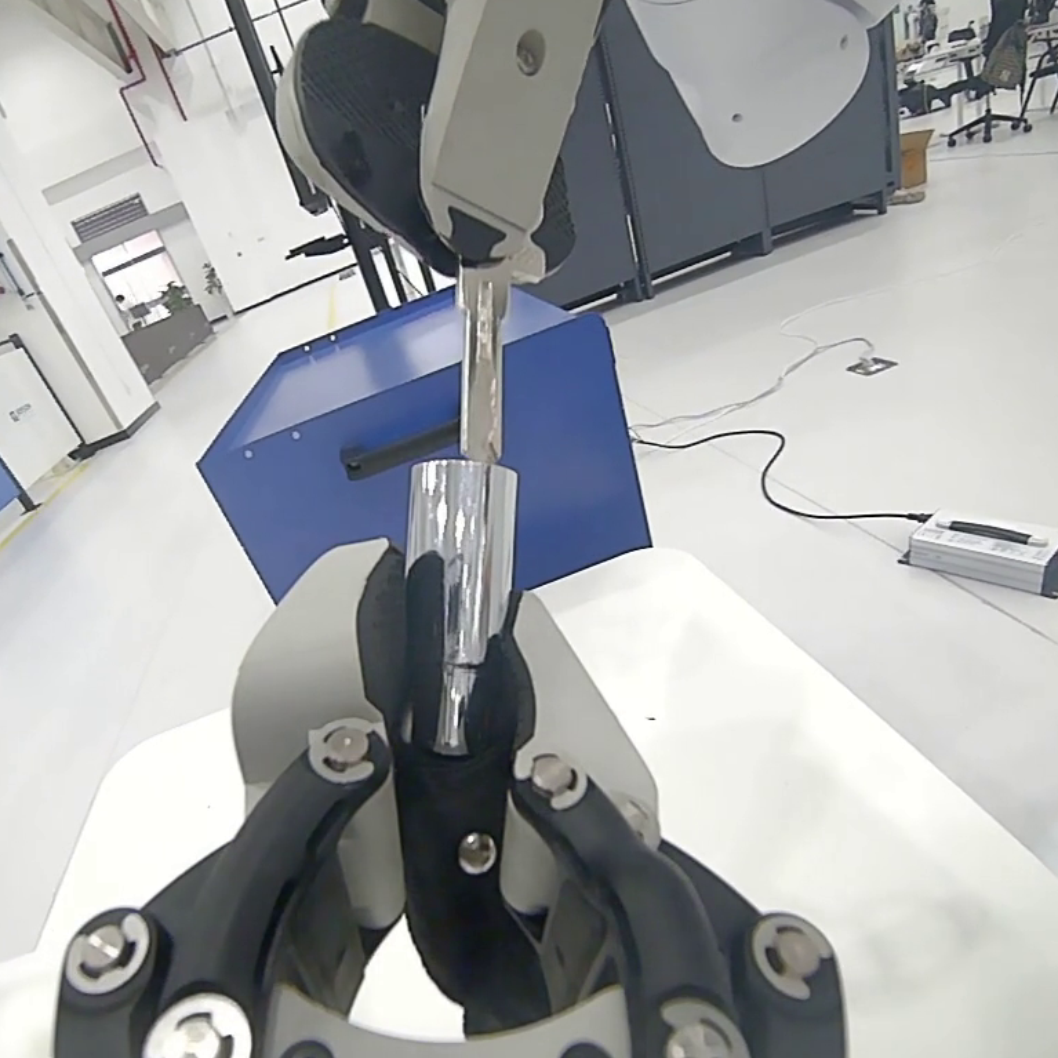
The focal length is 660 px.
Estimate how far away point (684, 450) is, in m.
2.23
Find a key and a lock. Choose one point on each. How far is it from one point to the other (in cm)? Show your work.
Key: at (480, 381), depth ≈ 12.0 cm
Lock: at (462, 557), depth ≈ 11.3 cm
Offset in the image plane ≈ 3.3 cm
Depth offset = 12.0 - 11.3 = 0.7 cm
Distance = sqrt(offset in the image plane^2 + depth offset^2) = sqrt(3.3^2 + 0.7^2) = 3.4 cm
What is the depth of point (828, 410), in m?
2.12
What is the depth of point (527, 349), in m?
0.60
